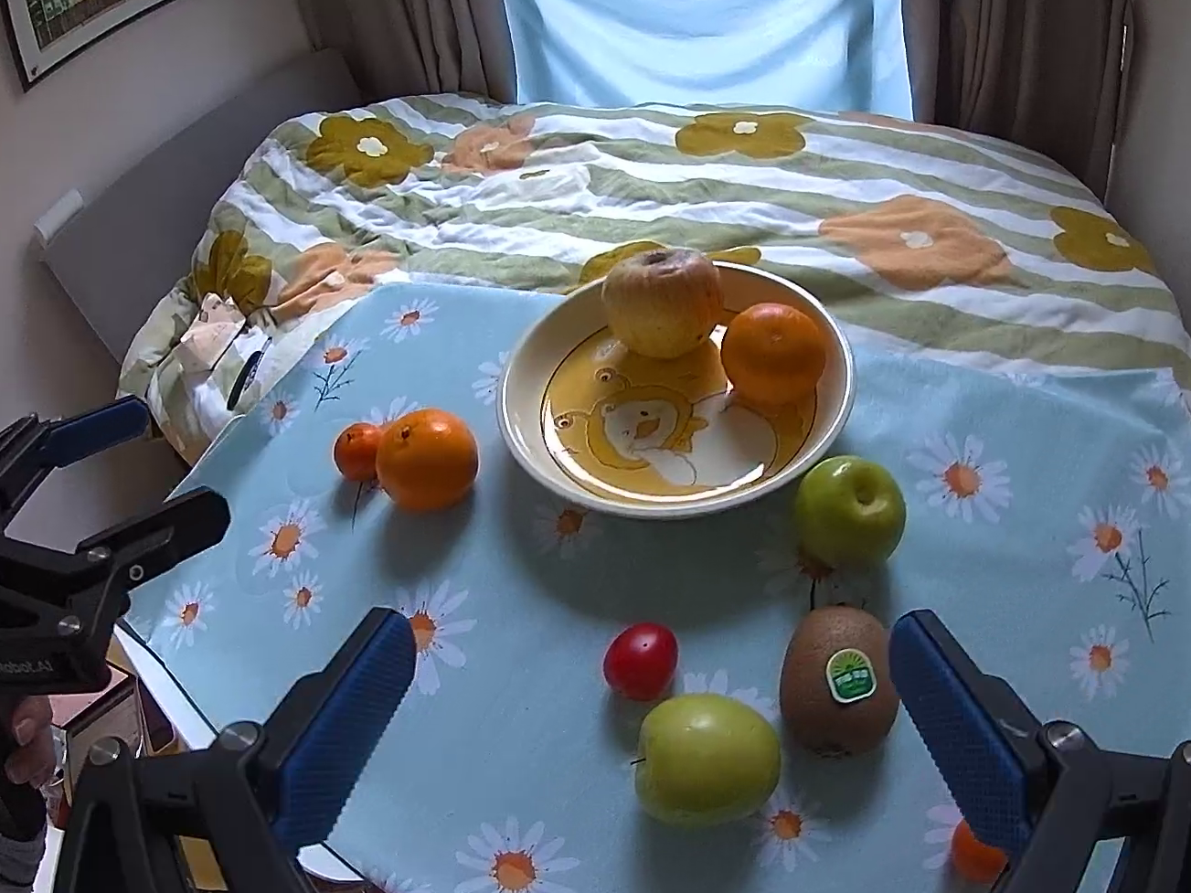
To end up at the red cherry tomato at pixel (640, 661), should the brown kiwi be nudged left or right?
left
Versus the cream bowl at pixel (834, 405), is the red cherry tomato at pixel (640, 661) further right or further left in the image?
left
For a robot that picked up the small orange fruit at pixel (971, 855), which way would it carry it to reach the red cherry tomato at pixel (640, 661), left or right in the frame?
left
To bring the green apple at pixel (706, 759) to the small orange fruit at pixel (971, 855), is the motion to the right or to the left in the image?
right
In camera-relative terms, what left/right, up/down and forward/back movement carries the brown kiwi at pixel (836, 679) to the position of the yellowish apple at pixel (660, 302)? Give it in millimeters.
64 left / 168 up / 111 forward
When the red cherry tomato at pixel (640, 661) is moved to the cream bowl at pixel (834, 405), is the motion up or down in the image?
up
